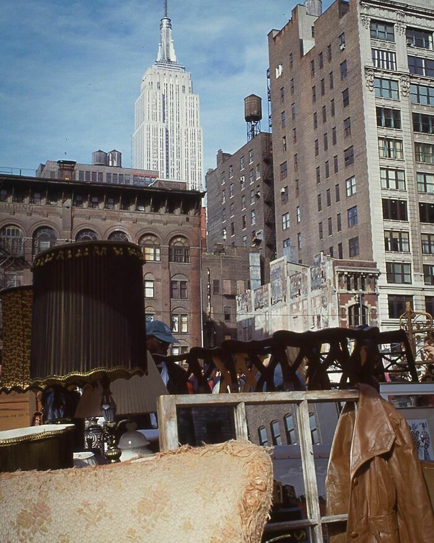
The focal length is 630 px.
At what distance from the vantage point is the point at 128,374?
369 centimetres

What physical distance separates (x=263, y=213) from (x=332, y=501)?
59.7 m

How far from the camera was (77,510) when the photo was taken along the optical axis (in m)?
2.15

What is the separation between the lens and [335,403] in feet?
12.0

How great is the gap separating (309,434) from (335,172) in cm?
4933

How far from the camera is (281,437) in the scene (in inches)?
137

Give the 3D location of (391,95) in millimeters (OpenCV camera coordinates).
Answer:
(13465, -13536, 48750)

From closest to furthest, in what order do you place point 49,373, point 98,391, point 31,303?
point 49,373 → point 98,391 → point 31,303

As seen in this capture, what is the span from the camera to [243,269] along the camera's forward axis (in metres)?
57.6

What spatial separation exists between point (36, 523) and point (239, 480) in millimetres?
698

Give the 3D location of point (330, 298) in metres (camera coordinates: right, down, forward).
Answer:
(7.76, 1.86, 43.09)

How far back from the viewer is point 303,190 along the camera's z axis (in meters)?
54.9

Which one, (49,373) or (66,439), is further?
(49,373)

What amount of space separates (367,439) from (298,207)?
2112 inches

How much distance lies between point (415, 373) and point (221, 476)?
4.88m

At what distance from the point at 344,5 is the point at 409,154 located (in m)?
13.6

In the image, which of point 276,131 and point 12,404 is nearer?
point 12,404

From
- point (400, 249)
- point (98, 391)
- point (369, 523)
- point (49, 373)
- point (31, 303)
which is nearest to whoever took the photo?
point (369, 523)

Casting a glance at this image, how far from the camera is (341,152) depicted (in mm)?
50250

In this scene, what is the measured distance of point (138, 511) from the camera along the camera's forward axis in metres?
2.16

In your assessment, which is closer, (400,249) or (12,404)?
(12,404)

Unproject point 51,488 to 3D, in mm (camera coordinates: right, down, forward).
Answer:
(-574, 749, 2188)

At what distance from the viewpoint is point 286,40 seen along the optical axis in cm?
5825
